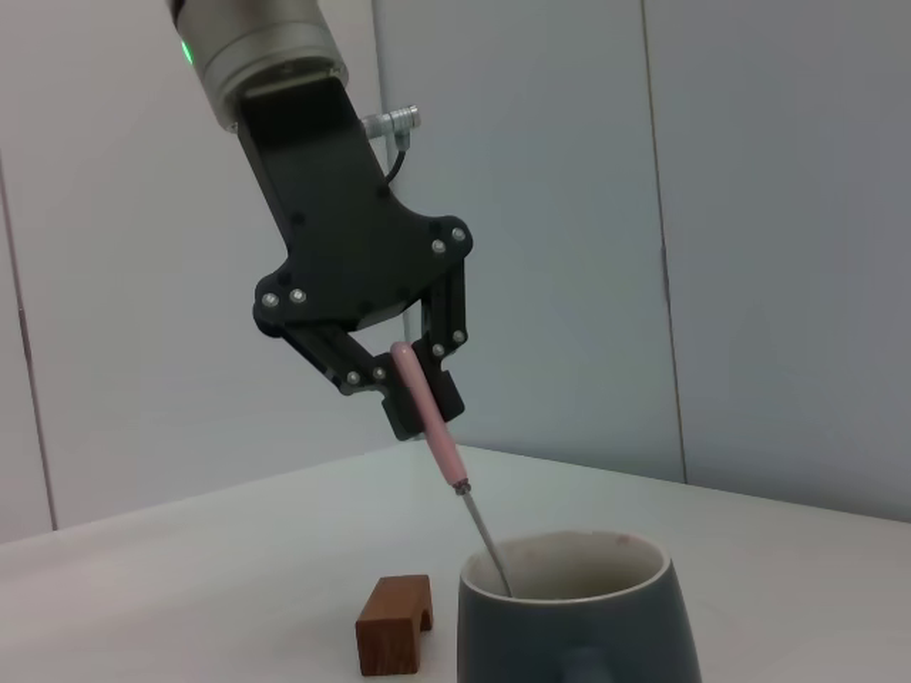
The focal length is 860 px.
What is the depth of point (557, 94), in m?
0.817
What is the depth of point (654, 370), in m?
0.776
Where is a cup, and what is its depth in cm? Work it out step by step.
Location: (595, 612)
Opposite edges: (460, 607), (683, 607)
Size in the image = 683 - 460 = 223 px
Real size ~ 8.0 cm
Depth = focal length * real size / size in the image = 860 * 8.0 / 223 = 30.9 cm
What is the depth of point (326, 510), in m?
0.786
